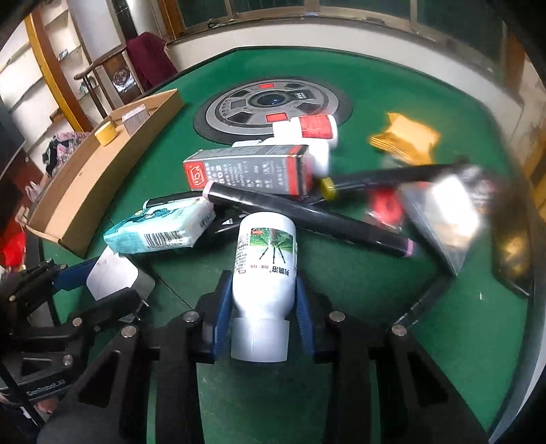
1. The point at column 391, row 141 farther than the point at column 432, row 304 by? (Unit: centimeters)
About 6.3 cm
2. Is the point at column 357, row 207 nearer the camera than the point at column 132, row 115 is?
Yes
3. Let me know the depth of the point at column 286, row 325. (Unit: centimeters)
About 9.6 cm
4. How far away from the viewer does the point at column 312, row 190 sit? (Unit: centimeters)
About 14.9 cm
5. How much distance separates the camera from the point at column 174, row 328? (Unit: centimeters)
About 6.4 cm
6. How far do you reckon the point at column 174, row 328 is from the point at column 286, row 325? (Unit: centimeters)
About 5.6 cm
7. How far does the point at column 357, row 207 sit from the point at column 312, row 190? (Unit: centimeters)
About 3.9 cm
